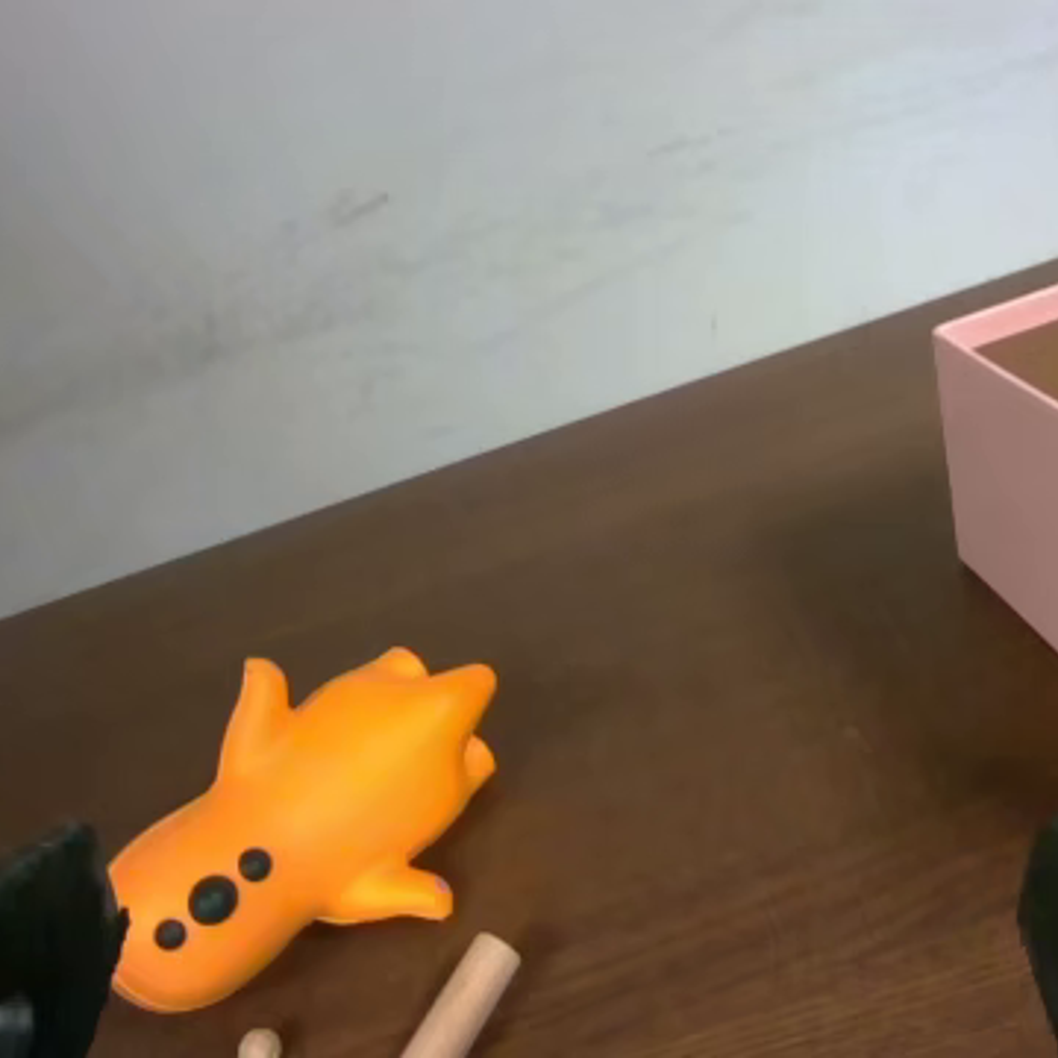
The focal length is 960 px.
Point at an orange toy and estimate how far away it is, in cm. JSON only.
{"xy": [351, 774], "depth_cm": 31.0}
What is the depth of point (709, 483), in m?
0.512
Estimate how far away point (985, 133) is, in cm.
58.4
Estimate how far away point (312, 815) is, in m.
0.301
